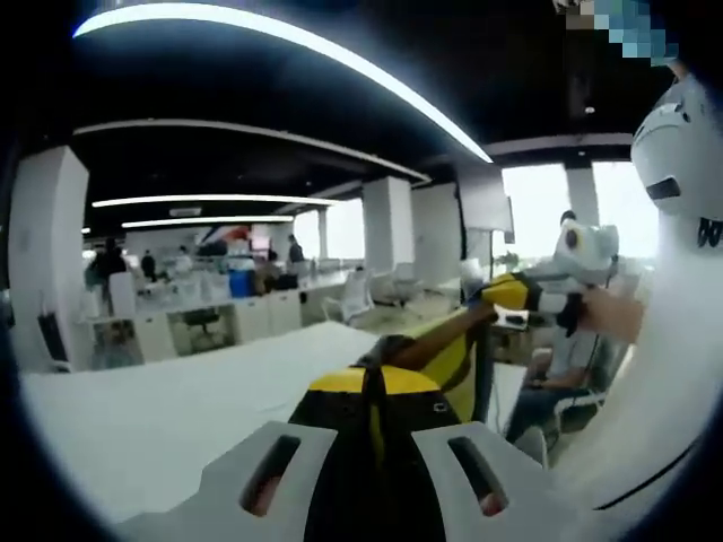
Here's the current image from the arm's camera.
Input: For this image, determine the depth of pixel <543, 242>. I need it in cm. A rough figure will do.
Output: About 363 centimeters
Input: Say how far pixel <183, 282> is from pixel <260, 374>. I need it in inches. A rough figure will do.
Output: About 71 inches
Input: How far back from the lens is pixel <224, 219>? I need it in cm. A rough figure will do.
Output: About 597 centimeters
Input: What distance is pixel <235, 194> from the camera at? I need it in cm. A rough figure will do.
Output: About 470 centimeters
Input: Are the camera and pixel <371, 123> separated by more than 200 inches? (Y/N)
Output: N
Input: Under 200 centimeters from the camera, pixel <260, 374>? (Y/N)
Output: Y
